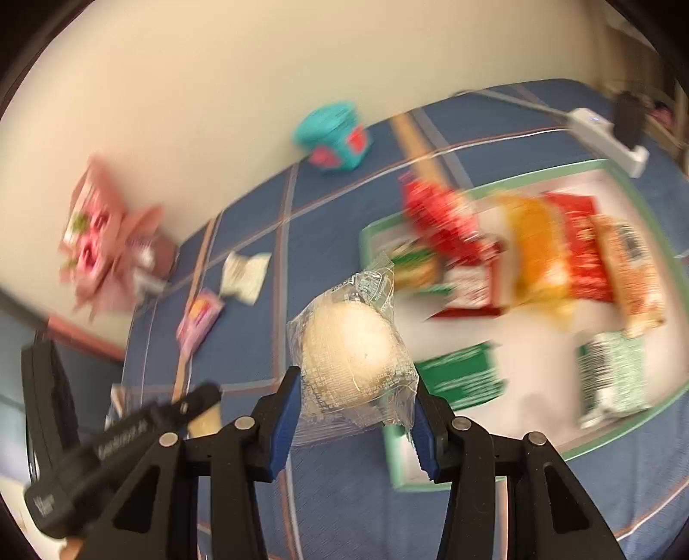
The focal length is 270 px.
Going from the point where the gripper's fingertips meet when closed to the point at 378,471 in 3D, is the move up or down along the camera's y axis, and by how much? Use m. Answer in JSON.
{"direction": "down", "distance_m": 0.103}

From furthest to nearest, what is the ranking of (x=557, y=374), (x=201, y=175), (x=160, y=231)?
(x=160, y=231) → (x=201, y=175) → (x=557, y=374)

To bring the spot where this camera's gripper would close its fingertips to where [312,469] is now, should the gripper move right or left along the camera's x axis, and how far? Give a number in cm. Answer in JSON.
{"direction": "left", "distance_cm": 3.6}

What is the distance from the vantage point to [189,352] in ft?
1.128

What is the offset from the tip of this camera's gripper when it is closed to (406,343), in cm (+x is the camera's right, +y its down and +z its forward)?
(4.7, -0.3, 9.0)

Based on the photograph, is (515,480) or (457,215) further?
(457,215)

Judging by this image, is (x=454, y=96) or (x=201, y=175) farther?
(x=201, y=175)

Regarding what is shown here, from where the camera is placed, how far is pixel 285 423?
8.2 centimetres

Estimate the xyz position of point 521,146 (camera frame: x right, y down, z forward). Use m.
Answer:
(0.211, -0.192, 0.231)

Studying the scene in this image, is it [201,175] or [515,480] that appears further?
[201,175]

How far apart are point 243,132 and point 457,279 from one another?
1.420ft

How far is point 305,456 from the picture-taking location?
220 millimetres

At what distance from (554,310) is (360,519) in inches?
9.18

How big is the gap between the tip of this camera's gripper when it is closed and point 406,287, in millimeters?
104

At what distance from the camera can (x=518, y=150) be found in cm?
23.1

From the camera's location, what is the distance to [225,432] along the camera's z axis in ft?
0.225

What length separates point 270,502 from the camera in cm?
21.2

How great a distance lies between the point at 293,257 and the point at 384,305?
0.221 metres

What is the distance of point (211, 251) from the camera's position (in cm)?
46.2

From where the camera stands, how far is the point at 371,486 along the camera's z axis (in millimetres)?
183

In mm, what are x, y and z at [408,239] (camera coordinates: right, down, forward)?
(56, -60, 240)

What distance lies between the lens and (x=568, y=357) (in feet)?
0.487

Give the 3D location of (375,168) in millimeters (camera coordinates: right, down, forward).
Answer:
(35, -183, 326)

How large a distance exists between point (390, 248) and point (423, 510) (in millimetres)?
233

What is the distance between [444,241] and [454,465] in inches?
6.31

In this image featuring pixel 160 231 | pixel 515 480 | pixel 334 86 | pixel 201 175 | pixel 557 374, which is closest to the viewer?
pixel 515 480

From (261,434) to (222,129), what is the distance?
493 millimetres
